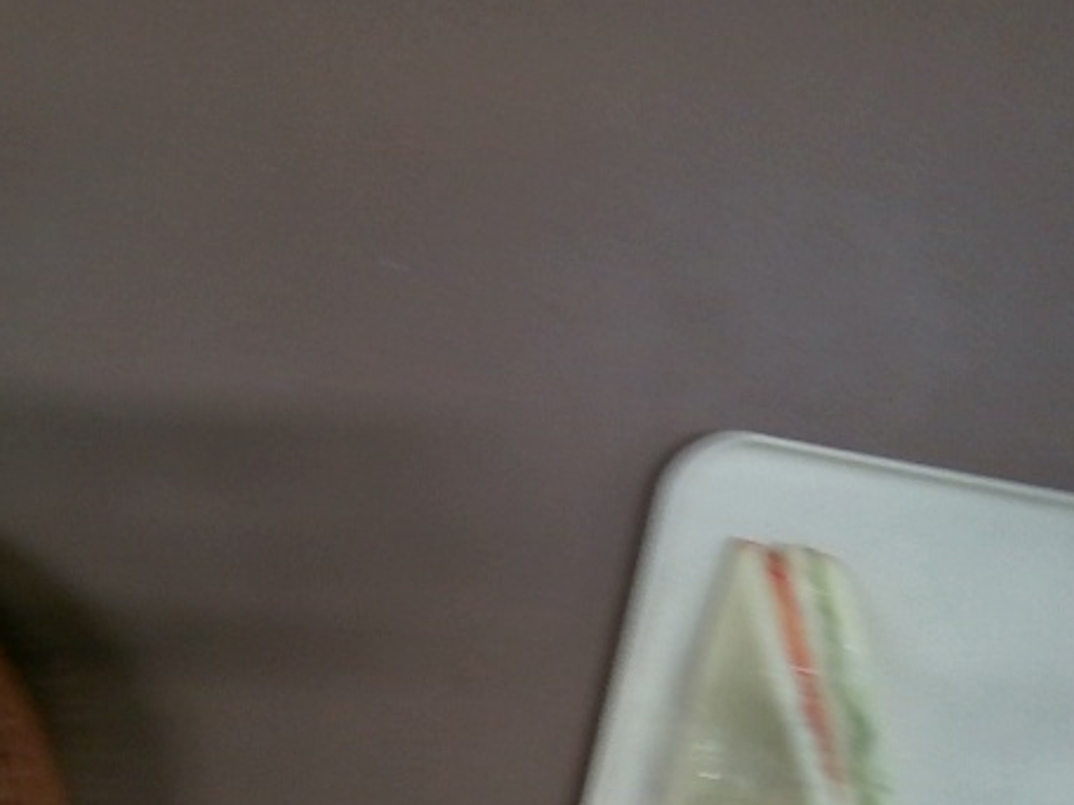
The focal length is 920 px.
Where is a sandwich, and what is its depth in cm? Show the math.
Position in the image: (790, 735)
Edges: (659, 760), (874, 719)
Span in the image = √((874 − 659)² + (760 − 719)²) = 219 px
True span ≈ 9.8 cm
Depth = focal length × true span / span in the image = 920 × 9.8 / 219 = 41.2 cm
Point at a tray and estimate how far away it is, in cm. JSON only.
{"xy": [1046, 641], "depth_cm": 40.2}
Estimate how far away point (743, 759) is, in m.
0.418
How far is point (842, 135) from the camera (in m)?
0.368
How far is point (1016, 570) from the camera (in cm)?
39.7
